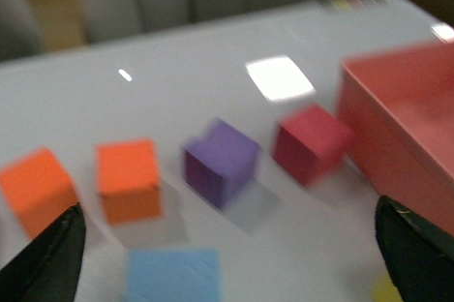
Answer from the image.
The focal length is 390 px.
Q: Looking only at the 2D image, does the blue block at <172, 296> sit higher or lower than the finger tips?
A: lower
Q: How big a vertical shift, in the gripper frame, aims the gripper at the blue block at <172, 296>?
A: down: 18.1cm
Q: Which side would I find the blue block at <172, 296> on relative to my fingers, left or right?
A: left
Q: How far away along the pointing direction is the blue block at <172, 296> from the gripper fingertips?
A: 9.9cm
